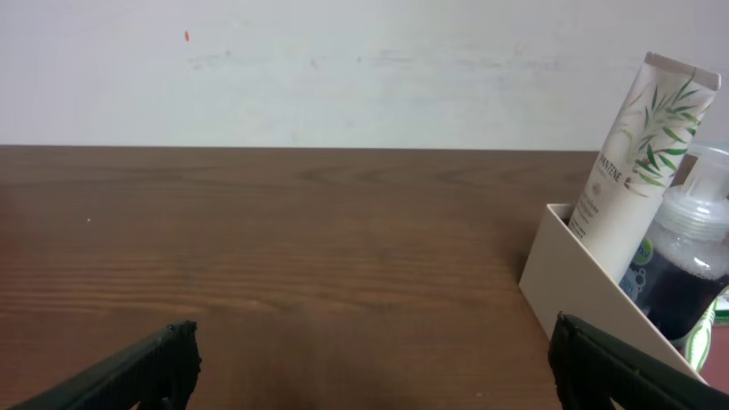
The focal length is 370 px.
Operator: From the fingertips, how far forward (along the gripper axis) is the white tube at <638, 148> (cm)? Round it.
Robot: 15cm along the approach axis.
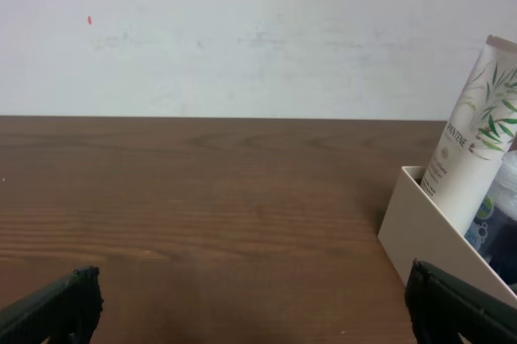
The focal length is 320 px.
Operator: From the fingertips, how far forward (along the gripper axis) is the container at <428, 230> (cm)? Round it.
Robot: 14cm along the approach axis.
